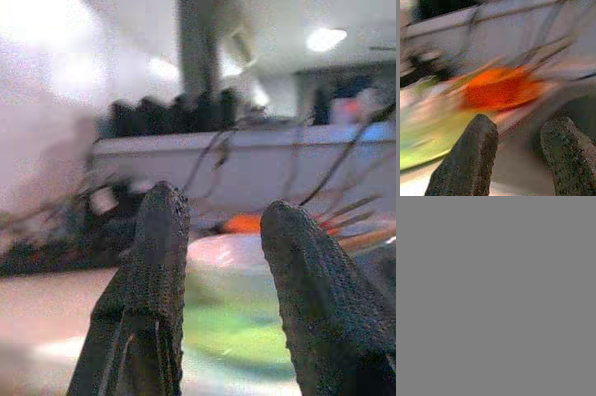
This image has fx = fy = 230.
> Which lies at a shorter distance from the camera: point (471, 183) or point (505, 126)?
point (471, 183)
> depth check: point (566, 98) beyond point (402, 96)?
Yep
> the depth at point (513, 6)? [inches]
23.1
> the depth at point (519, 121)? [inches]
14.2
> Can you tell how far point (542, 89) is from the camera? [inches]
20.7
